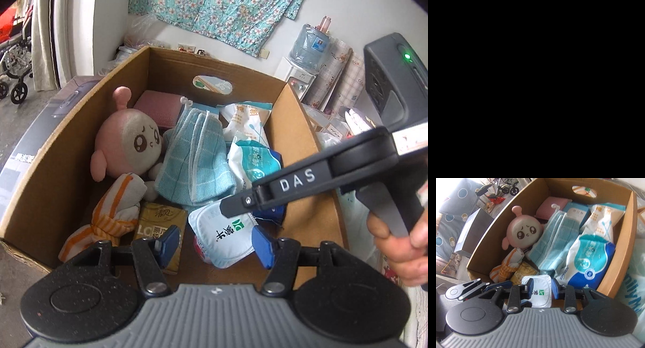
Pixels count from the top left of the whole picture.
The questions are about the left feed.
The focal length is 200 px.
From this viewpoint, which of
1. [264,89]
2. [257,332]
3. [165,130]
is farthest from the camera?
[264,89]

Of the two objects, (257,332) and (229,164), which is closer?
(257,332)

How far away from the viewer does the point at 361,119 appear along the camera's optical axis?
55.3 cm

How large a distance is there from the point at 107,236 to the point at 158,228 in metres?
0.057

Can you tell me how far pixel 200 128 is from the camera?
27.5cm

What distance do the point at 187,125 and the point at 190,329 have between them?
0.860 ft

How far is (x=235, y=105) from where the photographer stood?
0.356 m

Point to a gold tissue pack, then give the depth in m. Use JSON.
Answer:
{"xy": [160, 222], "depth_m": 0.208}

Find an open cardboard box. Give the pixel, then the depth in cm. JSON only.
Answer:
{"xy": [302, 128], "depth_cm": 26.5}

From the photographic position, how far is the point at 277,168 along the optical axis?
0.933ft

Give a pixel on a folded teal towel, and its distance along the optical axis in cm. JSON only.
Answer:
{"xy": [194, 161], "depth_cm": 26.4}

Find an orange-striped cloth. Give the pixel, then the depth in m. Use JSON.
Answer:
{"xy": [112, 211], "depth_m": 0.187}

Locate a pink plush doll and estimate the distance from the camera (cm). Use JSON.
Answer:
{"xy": [129, 145], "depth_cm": 20.4}

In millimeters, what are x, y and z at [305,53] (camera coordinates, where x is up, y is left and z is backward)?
(1040, -715, -1262)

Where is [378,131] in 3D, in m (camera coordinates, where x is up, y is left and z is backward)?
(0.023, -0.072, -0.065)

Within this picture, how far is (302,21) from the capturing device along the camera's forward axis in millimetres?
1179

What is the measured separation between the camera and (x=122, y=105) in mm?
223

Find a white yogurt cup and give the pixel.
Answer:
(223,237)

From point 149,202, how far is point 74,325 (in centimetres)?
19.3

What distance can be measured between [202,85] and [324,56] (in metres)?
1.686

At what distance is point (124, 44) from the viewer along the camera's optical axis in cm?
127.4

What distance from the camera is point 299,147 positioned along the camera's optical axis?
0.865 ft

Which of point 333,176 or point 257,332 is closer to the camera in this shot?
point 257,332
